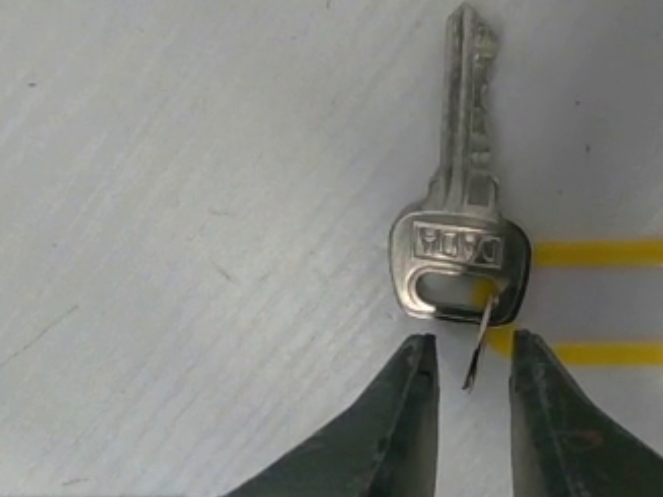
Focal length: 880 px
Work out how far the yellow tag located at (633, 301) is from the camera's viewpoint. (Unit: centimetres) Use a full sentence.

The range from the camera to the yellow tag located at (633, 301) is 14.8 centimetres.

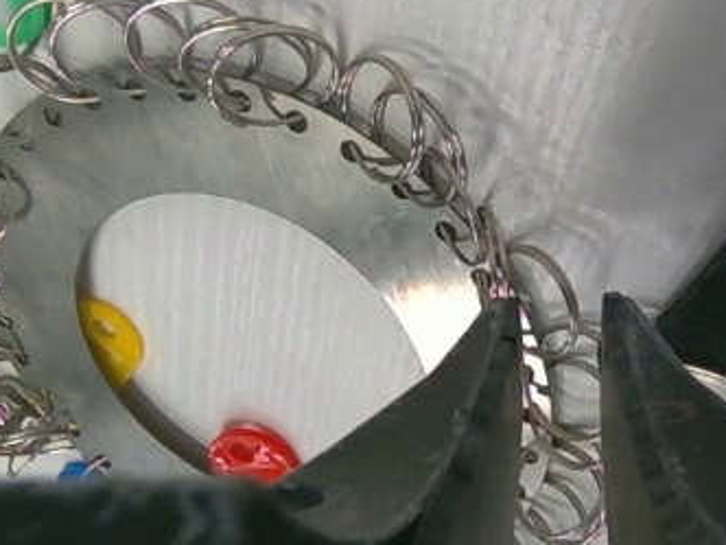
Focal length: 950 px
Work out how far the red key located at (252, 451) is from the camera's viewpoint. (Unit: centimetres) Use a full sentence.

The range from the camera to the red key located at (252, 451) is 24.4 centimetres.

